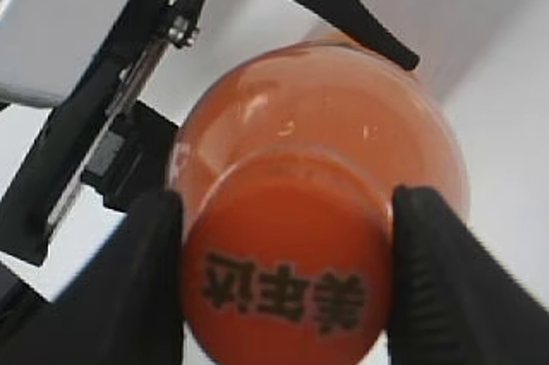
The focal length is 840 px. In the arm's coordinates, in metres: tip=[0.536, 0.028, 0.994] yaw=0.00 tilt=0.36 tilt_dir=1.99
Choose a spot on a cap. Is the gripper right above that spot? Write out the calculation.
Cap: at (287, 290)
Spot straight below the gripper: (291, 254)
Error right in the image ~ 0.001 m
Error up in the image ~ 0.000 m
Image right, in the arm's axes = (cos(yaw), sin(yaw)) = (cos(0.00), sin(0.00)) = (1.000, 0.000)
Image up, in the arm's axes = (-sin(yaw), cos(yaw)) = (0.000, 1.000)
Move = error right * image right + error up * image up = 0.001 * (1.000, 0.000) + 0.000 * (0.000, 1.000) = (0.001, 0.000) m
New position = tip + move = (0.536, 0.028) + (0.001, 0.000) = (0.537, 0.028) m
Distance to move = sqrt(0.001**2 + 0.000**2) = 0.001 m
Lined up (within 0.02 m)? 0.001 < 0.02, so yes
